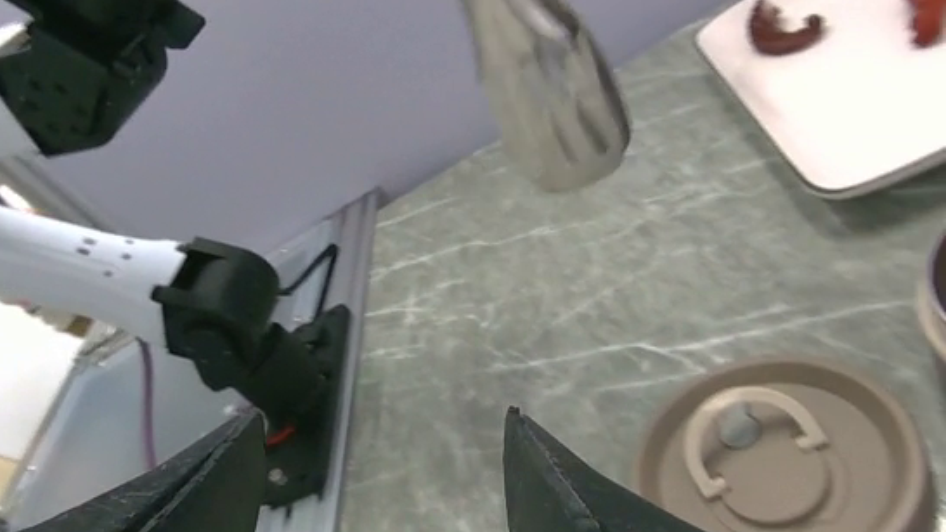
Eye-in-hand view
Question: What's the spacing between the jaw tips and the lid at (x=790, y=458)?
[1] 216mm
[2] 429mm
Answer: [1]

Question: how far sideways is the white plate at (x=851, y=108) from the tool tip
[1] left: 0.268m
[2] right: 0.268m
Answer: [2]

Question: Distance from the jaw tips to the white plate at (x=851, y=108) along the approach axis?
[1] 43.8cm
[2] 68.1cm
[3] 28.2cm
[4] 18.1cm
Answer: [3]

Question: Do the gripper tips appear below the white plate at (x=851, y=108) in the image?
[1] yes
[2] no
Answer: [1]

